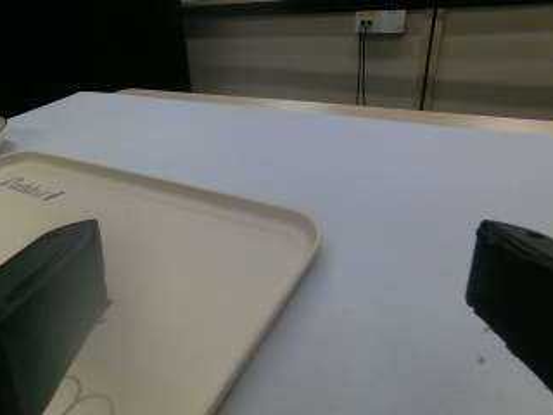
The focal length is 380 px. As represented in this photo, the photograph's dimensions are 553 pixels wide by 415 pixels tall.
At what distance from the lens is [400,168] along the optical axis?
0.343 m

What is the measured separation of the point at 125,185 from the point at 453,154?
30.4 centimetres

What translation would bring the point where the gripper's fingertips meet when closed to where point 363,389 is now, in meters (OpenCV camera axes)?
(0.036, 0.073, 0.053)

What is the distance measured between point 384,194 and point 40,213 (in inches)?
11.16

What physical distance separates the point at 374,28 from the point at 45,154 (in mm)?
1280

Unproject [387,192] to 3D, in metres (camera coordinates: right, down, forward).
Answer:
(0.088, -0.012, 0.307)

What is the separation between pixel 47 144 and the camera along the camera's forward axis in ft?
1.452

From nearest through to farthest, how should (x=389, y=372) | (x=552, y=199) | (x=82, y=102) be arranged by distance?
(x=389, y=372) < (x=552, y=199) < (x=82, y=102)

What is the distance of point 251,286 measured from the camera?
0.717 feet

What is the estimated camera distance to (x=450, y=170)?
0.337 meters

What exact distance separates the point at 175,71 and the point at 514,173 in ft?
4.187

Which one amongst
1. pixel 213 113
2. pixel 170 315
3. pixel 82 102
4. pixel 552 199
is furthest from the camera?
pixel 82 102

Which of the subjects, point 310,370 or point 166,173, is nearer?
point 310,370

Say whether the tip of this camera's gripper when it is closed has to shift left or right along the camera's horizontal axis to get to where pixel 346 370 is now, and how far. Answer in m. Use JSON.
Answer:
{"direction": "right", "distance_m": 0.031}

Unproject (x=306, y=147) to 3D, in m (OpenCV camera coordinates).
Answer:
(0.030, -0.061, 0.388)

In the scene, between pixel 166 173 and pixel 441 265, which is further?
pixel 166 173

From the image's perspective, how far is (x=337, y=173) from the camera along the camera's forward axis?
339 mm

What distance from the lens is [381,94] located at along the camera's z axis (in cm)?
148.0

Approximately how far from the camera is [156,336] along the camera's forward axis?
0.628 ft

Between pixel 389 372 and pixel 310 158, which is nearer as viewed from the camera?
pixel 389 372

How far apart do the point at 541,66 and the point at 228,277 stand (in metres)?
1.401

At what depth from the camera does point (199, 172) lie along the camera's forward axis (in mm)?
354

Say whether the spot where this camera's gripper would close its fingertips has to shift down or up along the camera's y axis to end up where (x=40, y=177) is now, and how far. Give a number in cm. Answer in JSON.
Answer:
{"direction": "up", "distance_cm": 3.7}

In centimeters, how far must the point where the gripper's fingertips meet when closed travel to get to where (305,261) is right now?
11.3

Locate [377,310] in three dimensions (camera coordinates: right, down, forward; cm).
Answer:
(5.4, 5.5, 20.4)

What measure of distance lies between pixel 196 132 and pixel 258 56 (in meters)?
1.294

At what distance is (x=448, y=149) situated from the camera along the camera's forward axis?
0.371m
